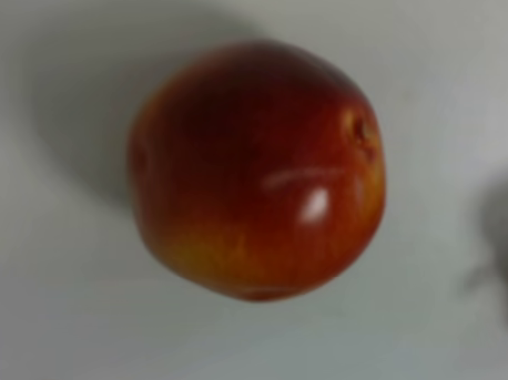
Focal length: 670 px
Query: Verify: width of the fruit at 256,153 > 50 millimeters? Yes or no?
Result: yes
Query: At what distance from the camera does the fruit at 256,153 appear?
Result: Estimated at 15.6 centimeters.
